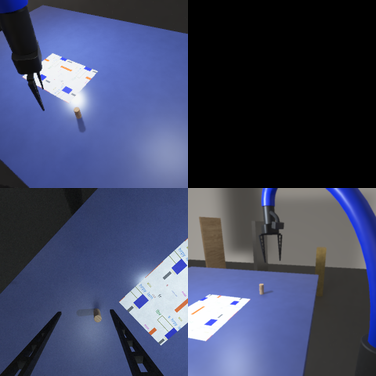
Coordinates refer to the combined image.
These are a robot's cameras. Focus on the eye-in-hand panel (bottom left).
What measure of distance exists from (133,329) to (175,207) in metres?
0.386

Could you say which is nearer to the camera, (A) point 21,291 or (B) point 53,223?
(A) point 21,291

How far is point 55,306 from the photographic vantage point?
0.304 meters

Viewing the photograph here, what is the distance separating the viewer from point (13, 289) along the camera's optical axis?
11.57 inches

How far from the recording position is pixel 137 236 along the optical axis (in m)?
0.290

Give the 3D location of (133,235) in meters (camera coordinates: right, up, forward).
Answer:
(0.115, 0.136, 0.289)

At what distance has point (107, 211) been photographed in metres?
0.279

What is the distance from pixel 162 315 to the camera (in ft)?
1.045

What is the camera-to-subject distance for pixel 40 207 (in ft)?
3.584

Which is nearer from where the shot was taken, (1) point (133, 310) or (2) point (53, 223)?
(1) point (133, 310)

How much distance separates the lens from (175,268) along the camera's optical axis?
30.4cm

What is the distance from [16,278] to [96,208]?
31.2cm

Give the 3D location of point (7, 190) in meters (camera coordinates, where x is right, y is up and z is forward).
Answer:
(-0.955, 1.009, 1.062)

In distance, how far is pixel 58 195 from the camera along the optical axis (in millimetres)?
1086

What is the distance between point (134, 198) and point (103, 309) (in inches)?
13.16

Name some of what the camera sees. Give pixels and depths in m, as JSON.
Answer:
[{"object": "cylinder", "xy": [97, 315], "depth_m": 0.260}]

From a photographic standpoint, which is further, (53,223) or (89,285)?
(53,223)

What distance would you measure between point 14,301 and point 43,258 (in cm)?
16.3
